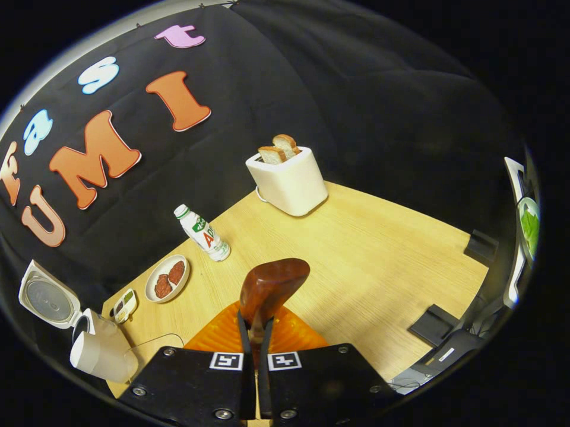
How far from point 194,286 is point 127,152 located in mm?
581

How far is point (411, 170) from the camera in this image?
65.5 centimetres

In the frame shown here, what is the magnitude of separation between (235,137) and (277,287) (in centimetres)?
73.3

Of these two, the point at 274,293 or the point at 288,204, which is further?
the point at 288,204

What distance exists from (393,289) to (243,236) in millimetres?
406

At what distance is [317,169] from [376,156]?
50.6 cm

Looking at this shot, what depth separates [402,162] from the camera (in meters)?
0.668

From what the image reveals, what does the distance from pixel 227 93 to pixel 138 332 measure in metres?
1.010

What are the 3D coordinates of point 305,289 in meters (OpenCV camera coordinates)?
(0.040, 0.151, 0.310)

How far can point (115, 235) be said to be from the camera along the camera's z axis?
0.552 m

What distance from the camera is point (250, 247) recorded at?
1.542 feet

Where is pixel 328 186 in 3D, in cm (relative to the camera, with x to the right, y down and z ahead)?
(12.6, -8.8, 53.9)

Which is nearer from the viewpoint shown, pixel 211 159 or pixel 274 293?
pixel 274 293

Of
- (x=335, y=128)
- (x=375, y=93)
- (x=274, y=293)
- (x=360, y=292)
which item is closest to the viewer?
(x=274, y=293)

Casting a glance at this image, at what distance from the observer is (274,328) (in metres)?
0.095

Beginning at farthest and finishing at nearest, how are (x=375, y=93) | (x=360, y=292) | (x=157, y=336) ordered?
(x=375, y=93) → (x=157, y=336) → (x=360, y=292)

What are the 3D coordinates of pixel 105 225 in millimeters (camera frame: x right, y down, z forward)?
(-719, 50, 511)

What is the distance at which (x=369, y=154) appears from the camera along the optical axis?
0.780 m

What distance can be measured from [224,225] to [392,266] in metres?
0.525

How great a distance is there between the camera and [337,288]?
28.8 cm

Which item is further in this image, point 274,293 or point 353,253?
point 353,253

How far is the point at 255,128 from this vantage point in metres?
0.707

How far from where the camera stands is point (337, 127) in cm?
80.4
